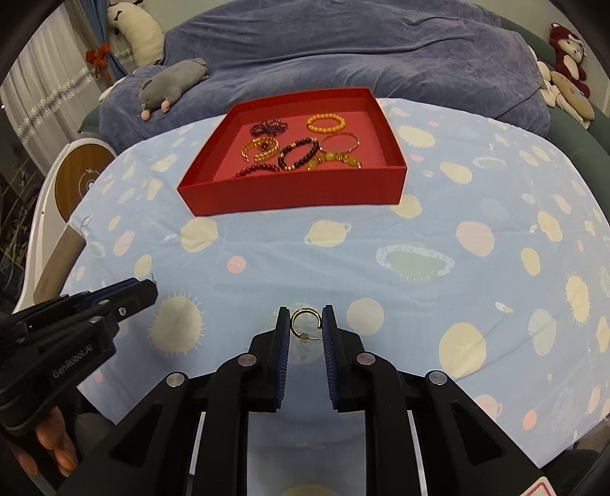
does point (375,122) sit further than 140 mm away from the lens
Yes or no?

Yes

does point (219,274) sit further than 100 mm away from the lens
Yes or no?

Yes

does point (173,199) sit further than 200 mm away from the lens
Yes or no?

Yes

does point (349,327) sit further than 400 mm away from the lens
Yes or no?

No

